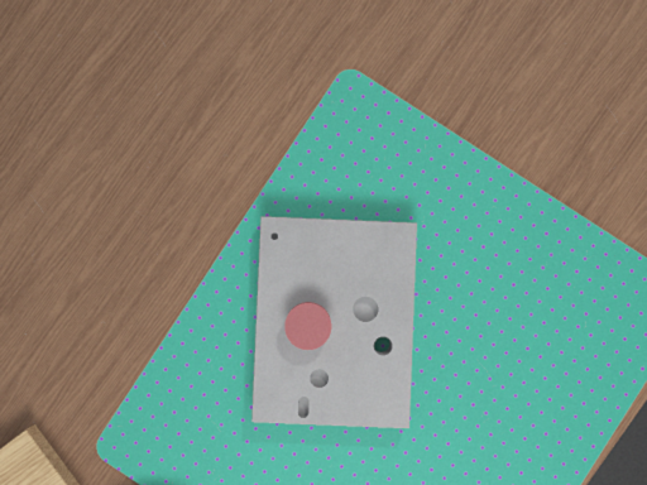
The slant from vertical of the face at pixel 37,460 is 89 degrees.
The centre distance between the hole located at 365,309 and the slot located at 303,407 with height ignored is 11.5 centimetres.
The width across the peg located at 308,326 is 4.6 centimetres.
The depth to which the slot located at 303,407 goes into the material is 0.8 centimetres.
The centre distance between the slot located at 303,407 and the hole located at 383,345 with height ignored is 10.0 centimetres.
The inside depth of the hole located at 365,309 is 0.6 centimetres.
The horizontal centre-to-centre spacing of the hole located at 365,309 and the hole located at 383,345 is 4.0 centimetres.
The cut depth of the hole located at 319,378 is 0.7 centimetres.
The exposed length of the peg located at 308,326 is 1.4 centimetres.
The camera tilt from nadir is 1 degree.
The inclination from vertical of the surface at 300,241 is 90 degrees.
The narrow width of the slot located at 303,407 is 1.1 centimetres.
